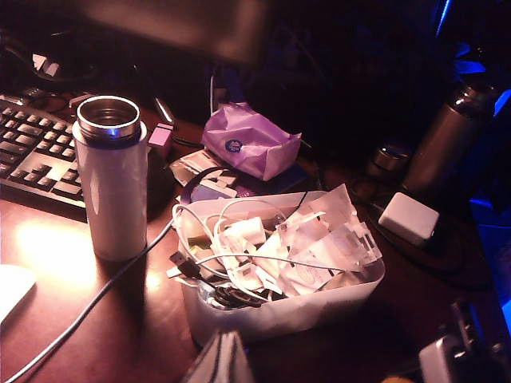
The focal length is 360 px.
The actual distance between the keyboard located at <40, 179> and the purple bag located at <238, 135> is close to 285mm.
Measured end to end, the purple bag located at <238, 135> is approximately 152mm.
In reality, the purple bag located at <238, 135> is 93mm wide.
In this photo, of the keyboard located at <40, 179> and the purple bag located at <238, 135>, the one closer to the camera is the keyboard.
